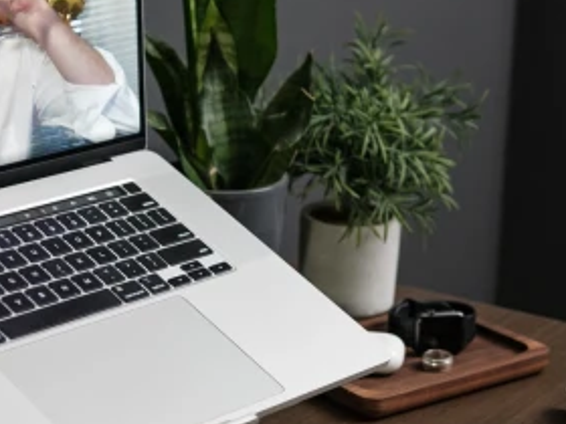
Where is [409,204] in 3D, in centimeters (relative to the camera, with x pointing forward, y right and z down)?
(139, 11, -1)

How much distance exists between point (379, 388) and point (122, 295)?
0.79 ft

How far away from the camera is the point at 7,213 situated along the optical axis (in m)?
1.14

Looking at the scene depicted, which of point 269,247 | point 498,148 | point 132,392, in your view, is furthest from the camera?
point 498,148

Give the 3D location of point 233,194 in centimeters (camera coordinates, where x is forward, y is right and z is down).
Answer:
(131, -4, -1)

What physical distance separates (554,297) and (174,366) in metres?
1.30

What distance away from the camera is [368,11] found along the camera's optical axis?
1860 mm

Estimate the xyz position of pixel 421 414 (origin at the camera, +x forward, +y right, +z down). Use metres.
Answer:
(1.25, 0.11, 0.16)

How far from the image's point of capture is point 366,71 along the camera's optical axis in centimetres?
142

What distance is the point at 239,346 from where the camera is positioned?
1.12m

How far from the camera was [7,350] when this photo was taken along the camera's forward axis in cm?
103

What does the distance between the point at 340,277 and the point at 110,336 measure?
0.36 metres

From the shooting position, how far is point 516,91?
224 centimetres

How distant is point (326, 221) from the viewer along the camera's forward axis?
4.63ft

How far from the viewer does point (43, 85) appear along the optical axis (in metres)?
1.17

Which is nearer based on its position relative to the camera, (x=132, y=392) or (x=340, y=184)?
(x=132, y=392)

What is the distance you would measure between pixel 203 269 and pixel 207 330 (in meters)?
0.07

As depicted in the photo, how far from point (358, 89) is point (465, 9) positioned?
73 cm

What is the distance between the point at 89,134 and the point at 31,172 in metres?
0.06

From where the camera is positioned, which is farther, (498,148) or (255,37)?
(498,148)

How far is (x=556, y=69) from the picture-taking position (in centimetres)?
221

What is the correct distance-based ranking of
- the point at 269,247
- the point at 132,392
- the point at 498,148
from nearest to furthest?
1. the point at 132,392
2. the point at 269,247
3. the point at 498,148

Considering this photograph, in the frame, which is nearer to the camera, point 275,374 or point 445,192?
point 275,374
